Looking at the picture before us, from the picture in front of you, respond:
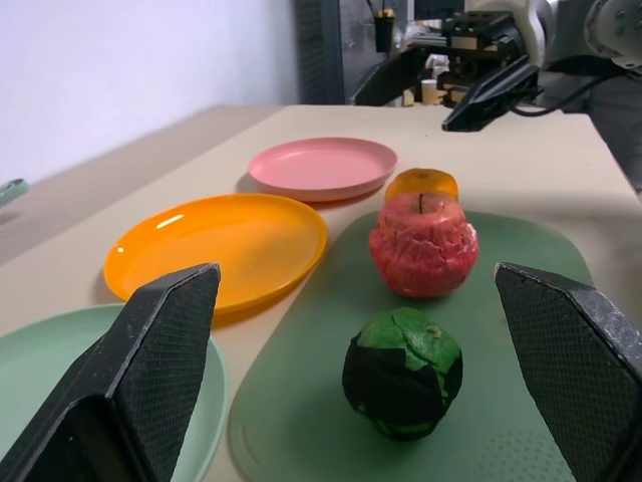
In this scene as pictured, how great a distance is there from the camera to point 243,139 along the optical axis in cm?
69.3

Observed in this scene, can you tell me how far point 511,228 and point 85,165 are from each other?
62.9 centimetres

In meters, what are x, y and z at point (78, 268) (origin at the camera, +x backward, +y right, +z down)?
(-0.366, -0.226, 0.025)

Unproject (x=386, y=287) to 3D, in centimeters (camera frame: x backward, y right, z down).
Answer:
(-30.6, 5.1, 3.5)

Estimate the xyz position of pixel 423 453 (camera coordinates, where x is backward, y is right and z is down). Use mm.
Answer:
(-192, 50, 104)

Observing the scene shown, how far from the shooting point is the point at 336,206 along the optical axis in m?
0.436

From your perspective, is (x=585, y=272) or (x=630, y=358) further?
(x=585, y=272)

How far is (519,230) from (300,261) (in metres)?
0.202

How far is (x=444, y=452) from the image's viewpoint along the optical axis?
19.2 cm

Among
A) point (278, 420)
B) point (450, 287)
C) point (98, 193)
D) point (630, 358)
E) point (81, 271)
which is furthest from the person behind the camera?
point (98, 193)

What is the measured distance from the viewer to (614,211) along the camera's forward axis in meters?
0.381

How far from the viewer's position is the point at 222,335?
275 millimetres

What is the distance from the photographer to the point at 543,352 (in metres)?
0.080

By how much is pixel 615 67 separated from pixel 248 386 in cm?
35.2

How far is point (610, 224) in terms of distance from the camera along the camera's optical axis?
360 millimetres

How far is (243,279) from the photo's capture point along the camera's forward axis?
1.066ft

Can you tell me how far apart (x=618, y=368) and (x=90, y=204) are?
55.5cm

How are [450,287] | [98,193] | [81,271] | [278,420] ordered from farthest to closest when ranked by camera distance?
[98,193] > [81,271] > [450,287] > [278,420]

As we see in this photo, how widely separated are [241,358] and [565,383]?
0.213m

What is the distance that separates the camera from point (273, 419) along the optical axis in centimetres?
21.4

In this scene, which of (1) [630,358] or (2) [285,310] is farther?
(2) [285,310]

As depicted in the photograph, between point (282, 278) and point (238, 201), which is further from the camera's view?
point (238, 201)

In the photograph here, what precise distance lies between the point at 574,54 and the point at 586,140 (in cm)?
32.4
